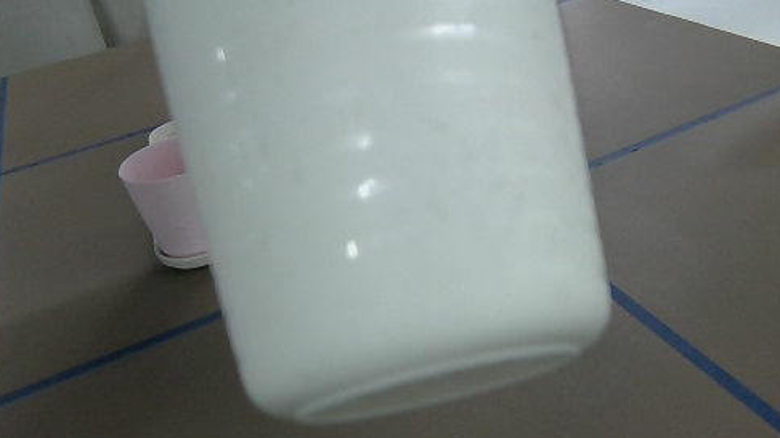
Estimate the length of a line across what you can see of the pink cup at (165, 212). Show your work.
True size ≈ 9.3 cm
Edge pixels: (145, 148), (180, 257)
Size in the image = sqrt((180 - 145)^2 + (257 - 148)^2) = 114 px
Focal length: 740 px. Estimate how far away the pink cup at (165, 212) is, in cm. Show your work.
Depth = focal length * true size / size in the image = 740 * 9.3 / 114 = 60.4 cm
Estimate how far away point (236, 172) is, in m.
0.113
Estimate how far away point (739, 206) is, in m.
0.558
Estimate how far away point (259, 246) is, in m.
0.111
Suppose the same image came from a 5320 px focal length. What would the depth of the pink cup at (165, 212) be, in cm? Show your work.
Depth = focal length * true size / size in the image = 5320 * 9.3 / 114 = 434.0 cm
